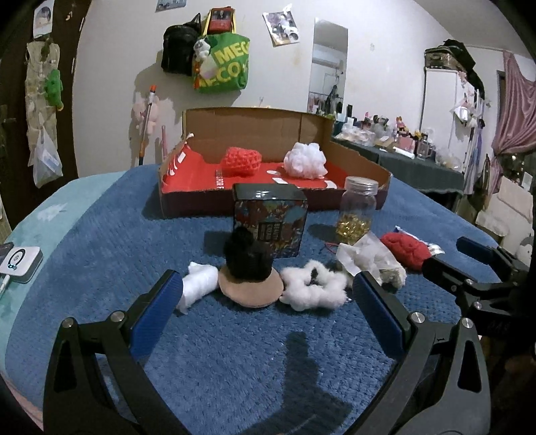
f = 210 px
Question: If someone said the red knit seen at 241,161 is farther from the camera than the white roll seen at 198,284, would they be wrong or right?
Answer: right

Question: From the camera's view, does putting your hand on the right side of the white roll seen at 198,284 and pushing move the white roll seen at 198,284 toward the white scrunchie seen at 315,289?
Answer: no

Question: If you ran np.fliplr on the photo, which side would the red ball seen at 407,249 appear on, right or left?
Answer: left

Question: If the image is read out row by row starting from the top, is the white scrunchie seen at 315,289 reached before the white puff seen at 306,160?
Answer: no

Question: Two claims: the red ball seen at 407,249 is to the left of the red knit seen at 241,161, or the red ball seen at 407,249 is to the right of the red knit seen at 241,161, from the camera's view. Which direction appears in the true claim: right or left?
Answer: right

